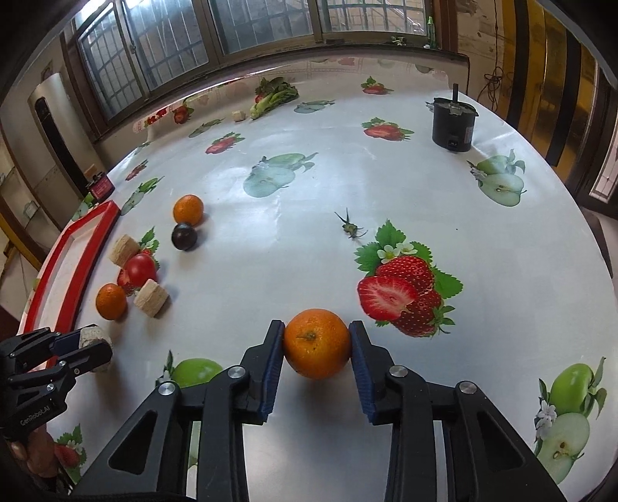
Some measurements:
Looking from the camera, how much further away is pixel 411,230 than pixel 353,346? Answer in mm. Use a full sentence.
How much farther pixel 411,230 is than pixel 353,346 from the camera: 76 mm.

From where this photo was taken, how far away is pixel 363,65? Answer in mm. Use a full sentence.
The distance from the camera to pixel 363,65 comes out to 414 mm.

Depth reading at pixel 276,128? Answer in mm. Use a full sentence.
From the viewpoint of this photo, pixel 276,128 is 346 mm away.

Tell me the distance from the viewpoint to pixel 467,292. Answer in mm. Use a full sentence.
In camera coordinates, pixel 467,292 has a depth of 141 mm.

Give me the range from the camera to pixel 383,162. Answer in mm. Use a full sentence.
The distance from the camera to pixel 383,162 is 242 mm.

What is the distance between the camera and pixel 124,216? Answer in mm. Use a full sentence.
The photo places pixel 124,216 at a depth of 287 mm.

